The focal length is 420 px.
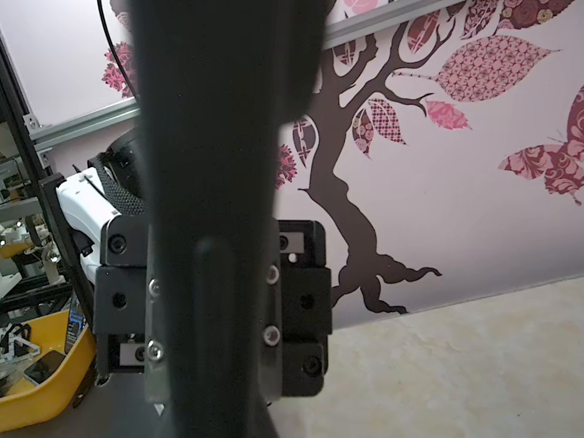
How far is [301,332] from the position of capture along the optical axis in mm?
182

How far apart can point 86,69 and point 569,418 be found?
0.769m

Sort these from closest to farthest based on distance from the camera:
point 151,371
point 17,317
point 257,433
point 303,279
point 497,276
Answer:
1. point 257,433
2. point 151,371
3. point 303,279
4. point 497,276
5. point 17,317

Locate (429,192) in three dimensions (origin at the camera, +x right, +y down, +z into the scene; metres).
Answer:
(0.221, -0.046, 0.756)

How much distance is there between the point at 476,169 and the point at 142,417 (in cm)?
64.8

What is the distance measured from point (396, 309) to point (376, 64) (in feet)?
1.348

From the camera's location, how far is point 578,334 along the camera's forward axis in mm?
645

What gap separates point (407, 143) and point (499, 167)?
0.494ft

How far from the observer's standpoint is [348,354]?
2.275 ft

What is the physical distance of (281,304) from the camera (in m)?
0.167

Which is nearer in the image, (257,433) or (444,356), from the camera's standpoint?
(257,433)

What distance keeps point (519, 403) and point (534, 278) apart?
0.307m

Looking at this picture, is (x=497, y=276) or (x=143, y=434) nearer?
(x=143, y=434)

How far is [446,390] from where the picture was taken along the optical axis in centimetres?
60.4

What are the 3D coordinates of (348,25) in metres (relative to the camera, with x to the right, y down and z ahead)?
(0.079, -0.270, 0.622)

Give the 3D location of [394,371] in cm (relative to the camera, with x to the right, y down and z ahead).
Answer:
(13.3, 19.4, 64.4)

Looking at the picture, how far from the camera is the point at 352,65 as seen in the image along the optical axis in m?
0.672

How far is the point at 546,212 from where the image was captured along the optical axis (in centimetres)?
78.1

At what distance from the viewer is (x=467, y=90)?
2.305ft

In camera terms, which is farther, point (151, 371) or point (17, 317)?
point (17, 317)

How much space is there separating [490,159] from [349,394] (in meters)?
0.415

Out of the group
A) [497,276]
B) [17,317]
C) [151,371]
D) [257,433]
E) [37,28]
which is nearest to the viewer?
[257,433]

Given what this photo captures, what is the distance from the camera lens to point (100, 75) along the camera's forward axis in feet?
2.082
